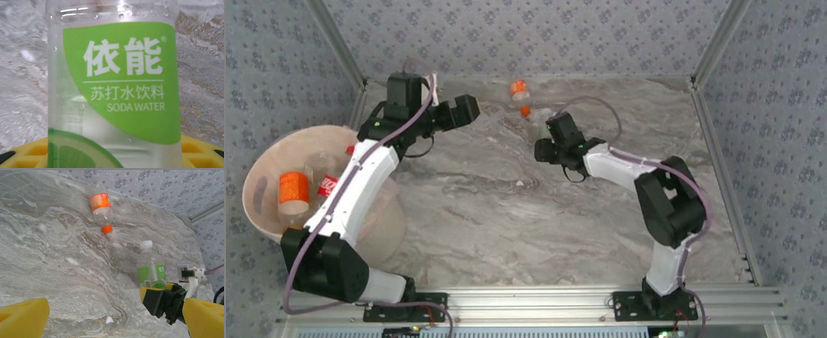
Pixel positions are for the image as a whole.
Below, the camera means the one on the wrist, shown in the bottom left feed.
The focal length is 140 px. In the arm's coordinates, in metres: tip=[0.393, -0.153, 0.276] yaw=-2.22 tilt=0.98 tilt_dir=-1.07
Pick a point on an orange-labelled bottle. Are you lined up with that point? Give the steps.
Orange-labelled bottle: at (100, 209)
Where the gripper would land if it went straight down: (54, 311)
Gap right in the image ≈ 0.071 m
Gap up in the image ≈ 0.272 m
Image right, in the arm's axes = (cos(yaw), sin(yaw)) = (cos(-2.22), sin(-2.22)) = (-0.605, -0.797)
Image up, in the arm's axes = (-sin(yaw), cos(yaw)) = (0.797, -0.605)
Move = gap right * image right + gap up * image up = 0.071 * (-0.605, -0.797) + 0.272 * (0.797, -0.605) = (0.174, -0.221) m
New position = tip + move = (0.393, -0.153) + (0.174, -0.221) = (0.567, -0.374) m
Length of the move = sqrt(0.174^2 + (-0.221)^2) = 0.281 m
Lined up (within 0.02 m)? 0.281 >= 0.02, so no
